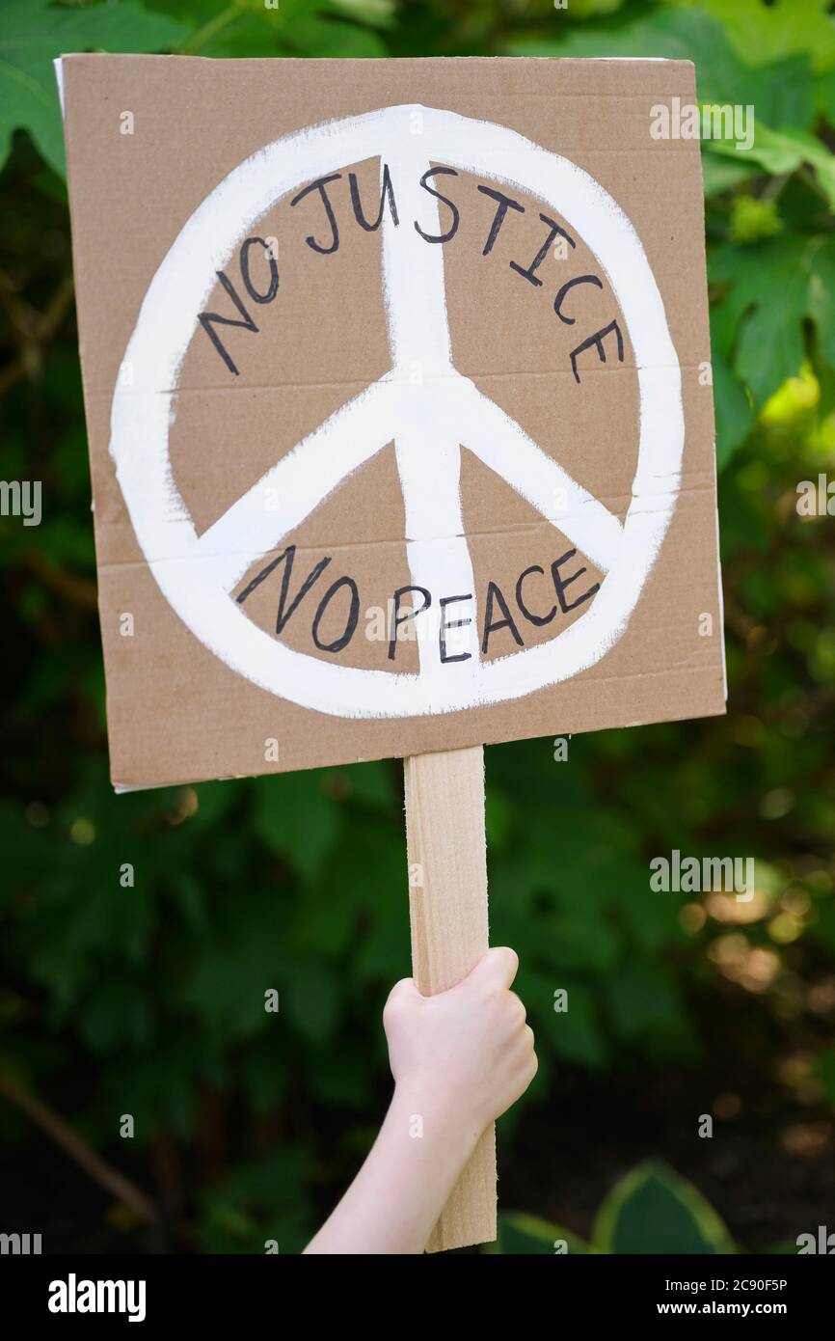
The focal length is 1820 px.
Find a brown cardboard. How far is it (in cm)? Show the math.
Pixel: (350, 350)
Edge pixels: (366, 61), (409, 752)
Apparent span = sqrt((409 - 366)^2 + (752 - 61)^2) = 692 px
Real span ≈ 44.3 cm
Depth = focal length * real span / apparent span = 1820 * 44.3 / 692 = 116.5 cm
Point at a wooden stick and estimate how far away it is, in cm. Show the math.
Pixel: (452, 935)
Edge pixels: (440, 753), (468, 1241)
Apparent span = sqrt((468 - 440)^2 + (1241 - 753)^2) = 489 px
Real span ≈ 31.5 cm
Depth = focal length * real span / apparent span = 1820 * 31.5 / 489 = 117.2 cm
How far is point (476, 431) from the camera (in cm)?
118.1
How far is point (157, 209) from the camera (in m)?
1.12
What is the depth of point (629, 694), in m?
1.23
